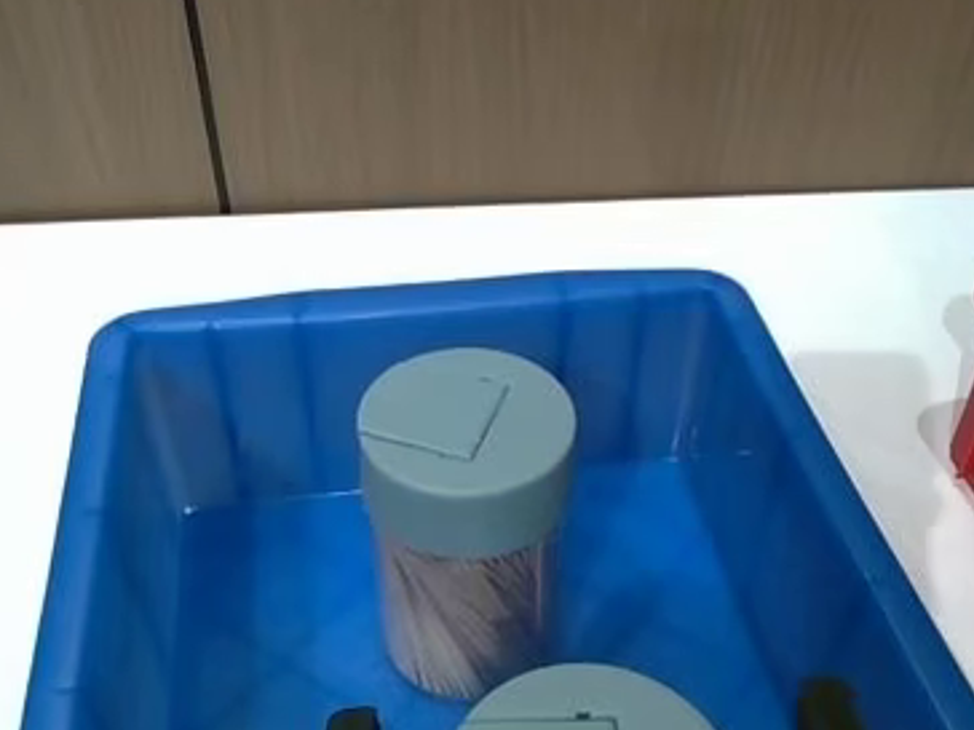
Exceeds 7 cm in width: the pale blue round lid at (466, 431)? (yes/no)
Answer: No
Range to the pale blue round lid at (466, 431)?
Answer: The distance between the lens and the pale blue round lid at (466, 431) is 22.1 cm.
